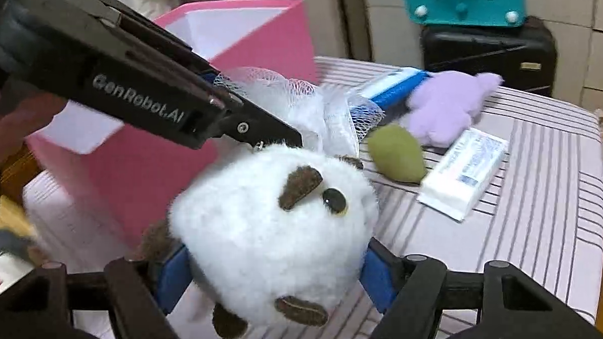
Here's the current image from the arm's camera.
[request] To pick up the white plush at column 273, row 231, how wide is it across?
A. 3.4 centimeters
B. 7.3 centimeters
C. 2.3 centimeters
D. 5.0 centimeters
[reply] B
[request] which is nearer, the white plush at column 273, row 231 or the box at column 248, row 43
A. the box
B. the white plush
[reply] B
